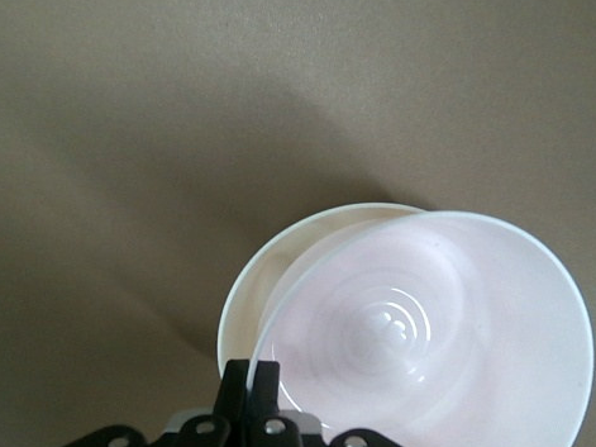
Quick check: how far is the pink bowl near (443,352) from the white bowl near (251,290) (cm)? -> about 8.8 cm
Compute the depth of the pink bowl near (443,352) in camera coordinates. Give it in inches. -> about 8.5 in
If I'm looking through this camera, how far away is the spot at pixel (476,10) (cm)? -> about 20.7 cm
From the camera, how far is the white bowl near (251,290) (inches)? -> about 8.6 in
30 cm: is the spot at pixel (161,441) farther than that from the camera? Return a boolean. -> false
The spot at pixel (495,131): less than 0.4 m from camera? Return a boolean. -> true
